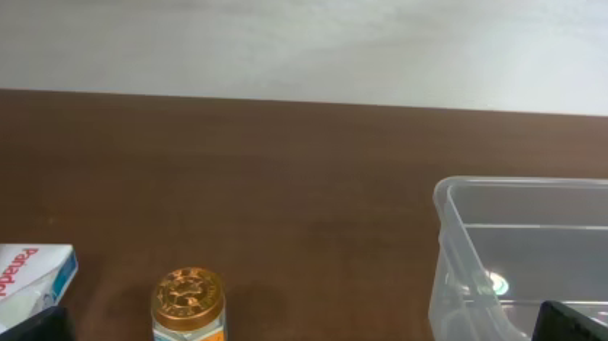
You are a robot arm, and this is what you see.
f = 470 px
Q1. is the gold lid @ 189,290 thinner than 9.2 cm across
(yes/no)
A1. yes

